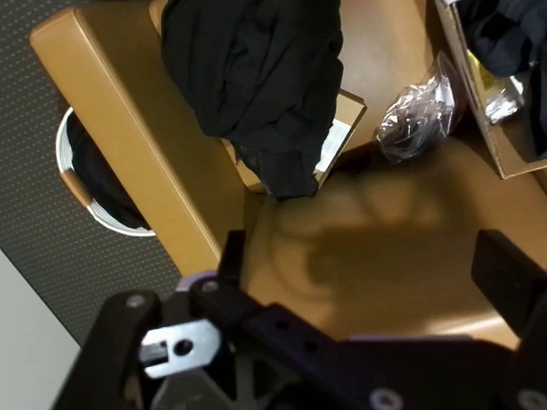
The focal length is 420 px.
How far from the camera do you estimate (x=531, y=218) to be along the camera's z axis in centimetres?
64.7

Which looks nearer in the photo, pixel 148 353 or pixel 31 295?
pixel 148 353

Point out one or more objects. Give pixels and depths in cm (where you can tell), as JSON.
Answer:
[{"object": "floor basket", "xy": [64, 147], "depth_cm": 116.1}, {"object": "small cardboard tray", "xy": [354, 114], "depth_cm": 85.0}, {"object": "clear plastic bag", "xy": [420, 114]}]

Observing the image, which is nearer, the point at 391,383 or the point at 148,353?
the point at 391,383

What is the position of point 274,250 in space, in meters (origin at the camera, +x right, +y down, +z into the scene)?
(0.002, 0.096, 0.881)

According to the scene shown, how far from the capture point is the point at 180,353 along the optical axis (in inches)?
4.51

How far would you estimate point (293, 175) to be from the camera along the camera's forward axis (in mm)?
877

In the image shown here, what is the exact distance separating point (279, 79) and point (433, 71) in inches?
12.97

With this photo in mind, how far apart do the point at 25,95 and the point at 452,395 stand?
5.609ft

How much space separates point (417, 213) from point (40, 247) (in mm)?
1622

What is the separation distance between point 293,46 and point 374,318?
1.497 ft

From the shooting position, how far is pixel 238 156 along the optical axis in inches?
40.15

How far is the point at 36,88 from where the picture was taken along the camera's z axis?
4.779ft

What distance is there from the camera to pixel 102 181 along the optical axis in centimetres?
115.4

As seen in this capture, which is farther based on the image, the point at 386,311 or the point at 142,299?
the point at 386,311

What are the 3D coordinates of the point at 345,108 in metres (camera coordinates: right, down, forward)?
(0.147, -0.197, 0.849)

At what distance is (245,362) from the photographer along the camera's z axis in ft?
0.314

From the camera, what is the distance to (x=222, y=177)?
37.08 inches
